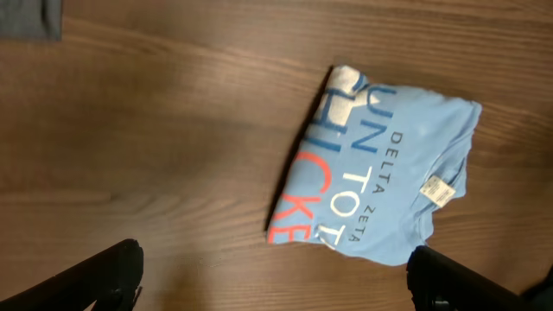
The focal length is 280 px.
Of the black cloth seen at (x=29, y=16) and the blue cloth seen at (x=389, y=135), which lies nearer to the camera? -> The black cloth.
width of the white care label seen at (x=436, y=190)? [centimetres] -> 2.5cm.
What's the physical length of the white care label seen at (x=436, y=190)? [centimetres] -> 3.6cm.
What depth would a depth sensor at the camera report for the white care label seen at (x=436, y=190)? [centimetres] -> 33.6cm.
